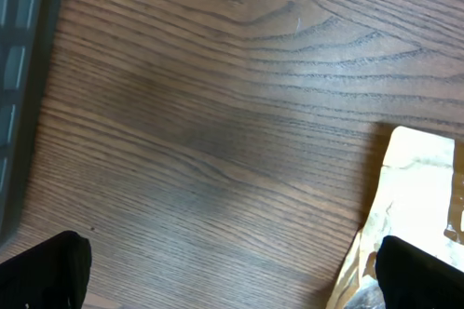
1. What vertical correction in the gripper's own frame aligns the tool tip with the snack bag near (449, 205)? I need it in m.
It's 0.063 metres down.
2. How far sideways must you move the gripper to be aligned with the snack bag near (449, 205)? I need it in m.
Around 0.158 metres right.
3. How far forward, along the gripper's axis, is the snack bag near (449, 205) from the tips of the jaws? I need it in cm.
Roughly 10.3 centimetres ahead of the tips.
